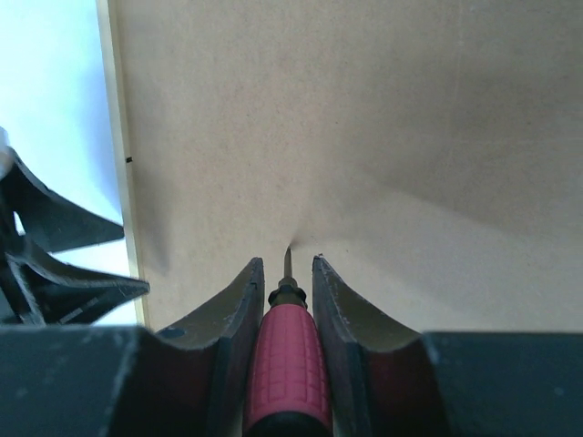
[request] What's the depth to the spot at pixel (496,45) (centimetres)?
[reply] 14.9 cm
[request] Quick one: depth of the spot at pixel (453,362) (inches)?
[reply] 1.3 in
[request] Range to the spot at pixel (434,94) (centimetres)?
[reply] 16.7 cm
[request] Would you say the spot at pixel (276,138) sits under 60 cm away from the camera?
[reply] Yep
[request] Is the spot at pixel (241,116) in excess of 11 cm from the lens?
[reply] Yep
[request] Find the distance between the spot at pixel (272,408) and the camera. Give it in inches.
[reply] 2.9 in
